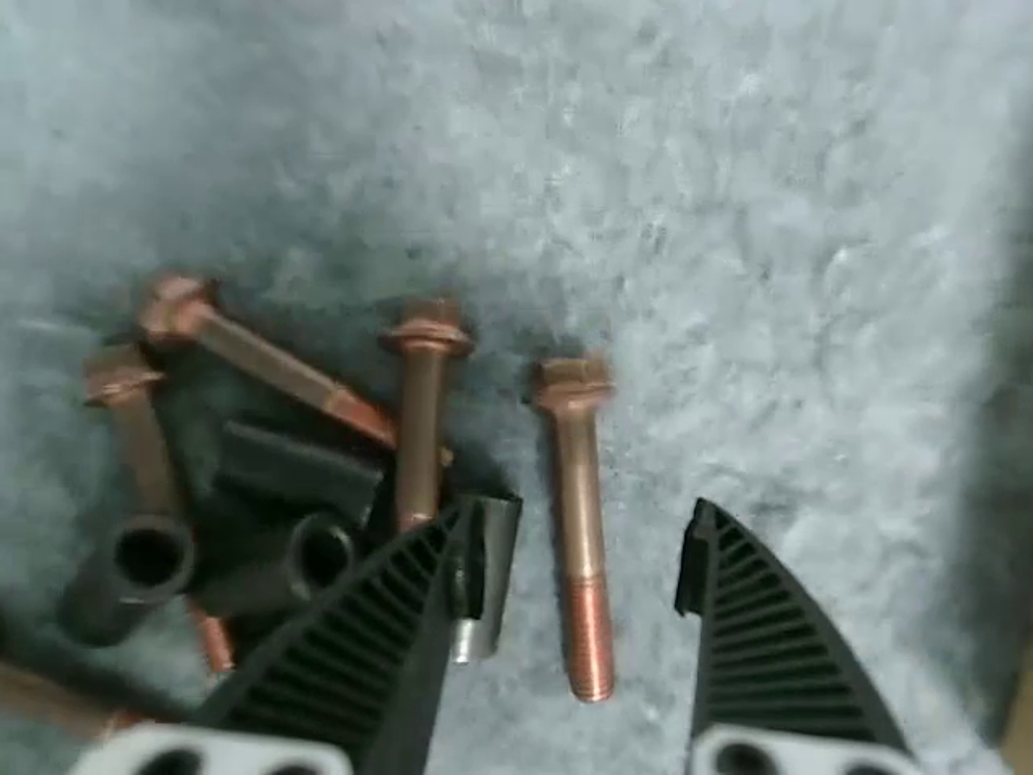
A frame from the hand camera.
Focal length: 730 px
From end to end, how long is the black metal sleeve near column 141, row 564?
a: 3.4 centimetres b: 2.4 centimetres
a
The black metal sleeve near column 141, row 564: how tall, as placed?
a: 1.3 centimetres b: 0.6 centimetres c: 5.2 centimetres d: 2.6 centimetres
d
